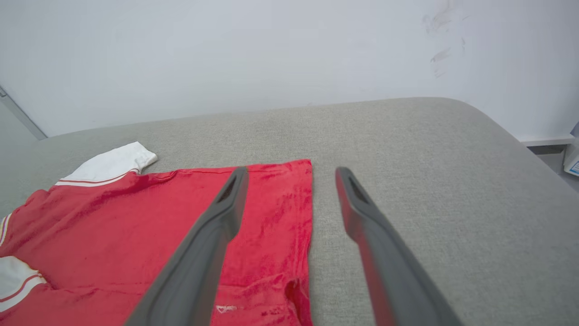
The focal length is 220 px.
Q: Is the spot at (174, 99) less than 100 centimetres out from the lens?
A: yes
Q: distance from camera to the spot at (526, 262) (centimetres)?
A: 18.7 centimetres
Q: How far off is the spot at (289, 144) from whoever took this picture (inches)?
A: 13.9 inches
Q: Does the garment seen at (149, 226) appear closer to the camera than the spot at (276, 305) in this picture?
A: no
